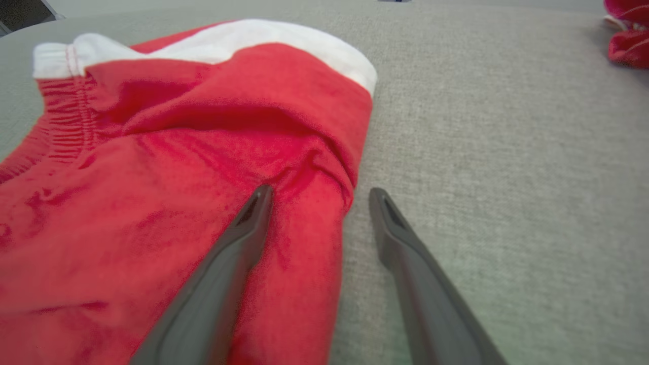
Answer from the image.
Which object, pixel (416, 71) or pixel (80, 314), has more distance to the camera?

The more distant is pixel (416, 71).

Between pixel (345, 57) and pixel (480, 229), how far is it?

Close to 9.3 cm.

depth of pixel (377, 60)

The depth is 15.8 cm.

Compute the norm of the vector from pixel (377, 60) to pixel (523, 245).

It's about 12.7 cm.

